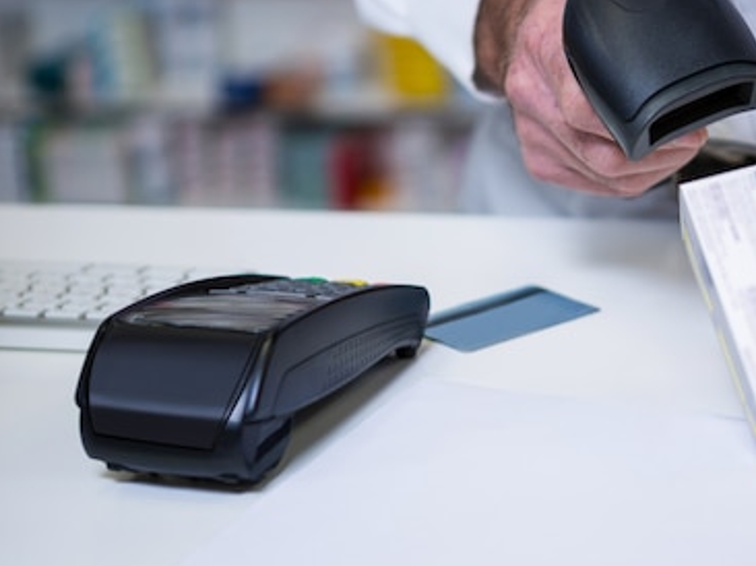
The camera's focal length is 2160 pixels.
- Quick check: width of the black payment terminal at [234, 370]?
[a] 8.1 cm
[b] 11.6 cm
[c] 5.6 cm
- [a]
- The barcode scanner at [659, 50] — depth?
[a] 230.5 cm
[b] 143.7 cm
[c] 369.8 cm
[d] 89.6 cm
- [d]
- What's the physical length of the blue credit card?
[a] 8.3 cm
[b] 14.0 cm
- [a]
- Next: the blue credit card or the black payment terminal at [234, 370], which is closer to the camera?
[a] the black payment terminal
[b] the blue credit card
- [a]
